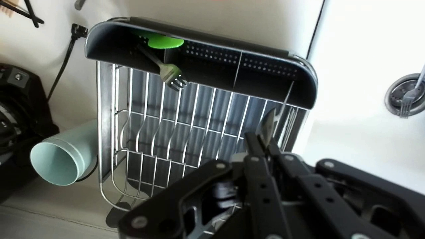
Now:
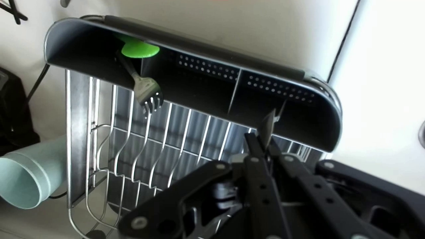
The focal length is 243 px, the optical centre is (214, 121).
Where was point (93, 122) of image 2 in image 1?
[115, 108]
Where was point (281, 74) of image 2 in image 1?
[271, 54]
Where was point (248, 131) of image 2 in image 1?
[247, 102]
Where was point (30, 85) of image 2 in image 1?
[48, 82]
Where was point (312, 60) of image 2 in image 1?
[292, 43]
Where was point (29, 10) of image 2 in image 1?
[45, 14]
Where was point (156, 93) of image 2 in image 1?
[179, 75]
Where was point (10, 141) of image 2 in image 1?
[35, 133]
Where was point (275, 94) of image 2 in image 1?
[266, 72]
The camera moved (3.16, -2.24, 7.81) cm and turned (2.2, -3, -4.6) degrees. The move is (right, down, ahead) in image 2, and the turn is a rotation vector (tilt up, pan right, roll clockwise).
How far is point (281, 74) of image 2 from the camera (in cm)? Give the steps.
Match in image 1: (271, 54)
Lens distortion: small
Without the rotation = (271, 54) rotated by (-2.2, 3, 4.6) degrees = (289, 68)
Parallax in x = 289 - 281 = 8 px, too small to triangulate
Depth: about 22.4 cm
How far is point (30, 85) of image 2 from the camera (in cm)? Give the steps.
Match in image 1: (48, 82)
Lens distortion: small
Without the rotation = (48, 82) rotated by (-2.2, 3, 4.6) degrees = (70, 80)
Parallax in x = 70 - 30 = 40 px
Pixels from centre = 70 - 214 = -144 px
Depth = (focal length * move right - pixels from centre * move ahead) / parallax = (243 * 3.16 - (-144) * 7.81) / 40 = (767.88 - (-1124.64)) / 40 = 1892.52 / 40 = 47.3 cm
